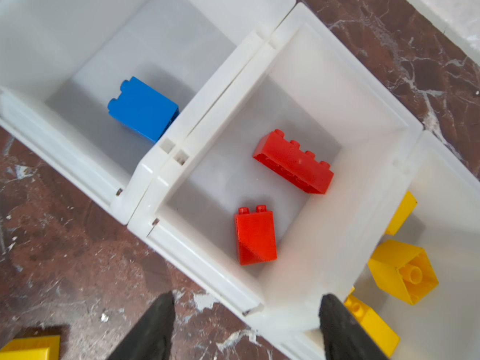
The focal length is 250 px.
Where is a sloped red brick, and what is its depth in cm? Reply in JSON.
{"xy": [255, 233], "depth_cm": 20.3}
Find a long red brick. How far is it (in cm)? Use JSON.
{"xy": [293, 162], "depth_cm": 19.9}
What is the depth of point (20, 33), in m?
0.144
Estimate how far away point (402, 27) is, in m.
0.279
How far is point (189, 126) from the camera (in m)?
0.141
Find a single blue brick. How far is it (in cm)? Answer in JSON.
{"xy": [142, 109], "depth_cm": 17.9}
